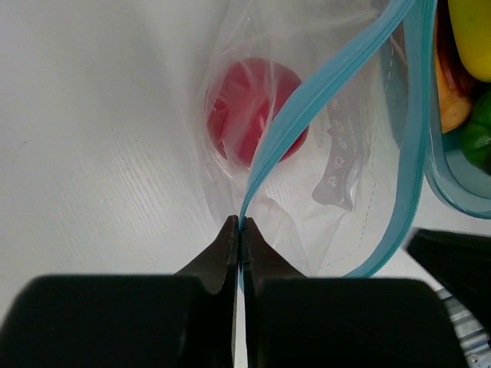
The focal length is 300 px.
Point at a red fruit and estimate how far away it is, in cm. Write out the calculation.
Location: (256, 83)
Edges: (216, 147), (270, 61)
Apparent span = √((270 − 216)² + (147 − 61)²) = 102 px
Actual span ≈ 8.7 cm
Distance = focal length × actual span / apparent span = 300 × 8.7 / 102 = 25.6 cm
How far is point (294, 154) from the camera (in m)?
0.274
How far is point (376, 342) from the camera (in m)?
0.029
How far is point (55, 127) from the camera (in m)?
0.236
